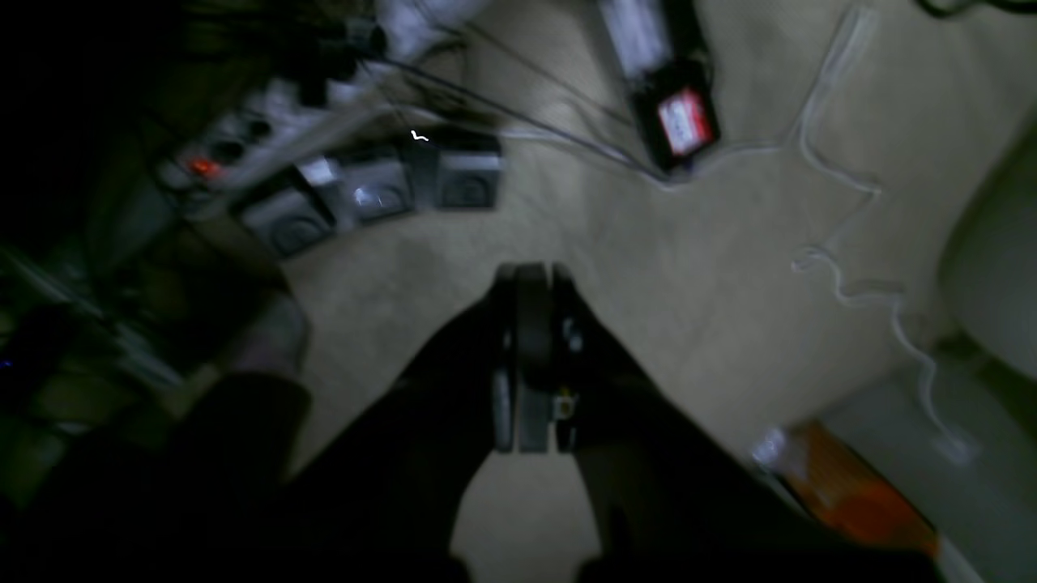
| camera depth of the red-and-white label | 0.61 m |
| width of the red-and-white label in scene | 0.06 m |
